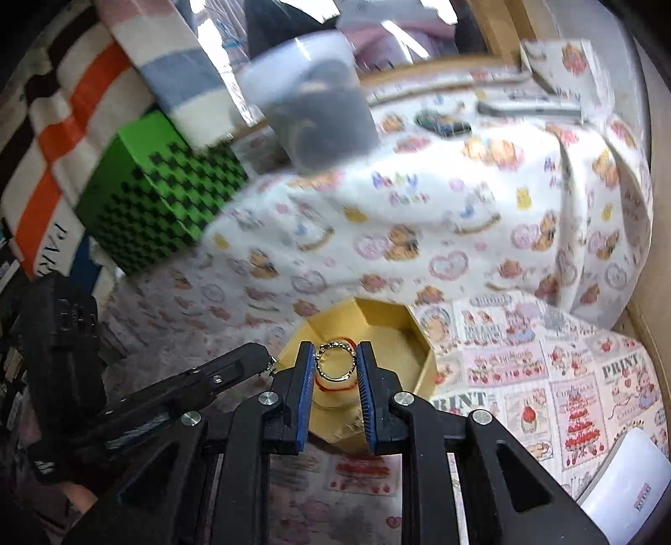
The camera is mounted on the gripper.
Relative to the camera, point column 548, row 231 sits at a depth of 0.156 meters.
The photo places point column 394, row 173 at a depth of 0.158 meters.
Point column 280, row 479 sits 0.159 meters from the camera.
Of point column 250, row 121 and point column 352, row 464, the one sitting further away is point column 250, row 121.
Point column 365, row 63 has a depth from the camera of 0.246 meters.
Point column 365, row 63 lies at a distance from point column 280, row 479 of about 0.461 meters.
